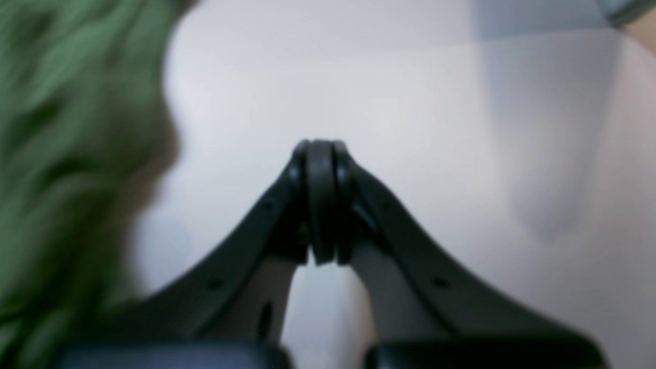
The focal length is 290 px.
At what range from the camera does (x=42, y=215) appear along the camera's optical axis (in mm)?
133

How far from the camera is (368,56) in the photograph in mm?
196

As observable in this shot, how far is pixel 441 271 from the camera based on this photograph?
61mm

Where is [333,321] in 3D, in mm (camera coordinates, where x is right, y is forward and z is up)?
(3, 158, -74)

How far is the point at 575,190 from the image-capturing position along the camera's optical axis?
0.703 ft

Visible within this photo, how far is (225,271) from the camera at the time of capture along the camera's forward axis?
0.06m

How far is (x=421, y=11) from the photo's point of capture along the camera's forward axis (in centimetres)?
21.5

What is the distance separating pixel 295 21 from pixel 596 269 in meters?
0.27

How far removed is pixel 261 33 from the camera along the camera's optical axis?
0.598ft

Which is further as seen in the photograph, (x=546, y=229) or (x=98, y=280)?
(x=546, y=229)

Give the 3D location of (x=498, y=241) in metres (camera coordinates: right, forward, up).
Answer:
(0.112, 0.191, -0.038)

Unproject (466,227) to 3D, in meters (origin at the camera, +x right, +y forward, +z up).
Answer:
(0.089, 0.187, -0.027)

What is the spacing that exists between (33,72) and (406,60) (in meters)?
0.22

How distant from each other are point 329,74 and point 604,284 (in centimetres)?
24.2

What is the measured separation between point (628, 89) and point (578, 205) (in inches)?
5.40

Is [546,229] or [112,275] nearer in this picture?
[112,275]

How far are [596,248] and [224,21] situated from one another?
0.976 ft

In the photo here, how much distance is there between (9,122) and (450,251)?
24.4cm

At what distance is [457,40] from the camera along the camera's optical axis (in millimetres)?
217

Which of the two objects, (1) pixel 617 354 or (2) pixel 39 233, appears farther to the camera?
(1) pixel 617 354

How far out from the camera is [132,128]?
0.15 meters
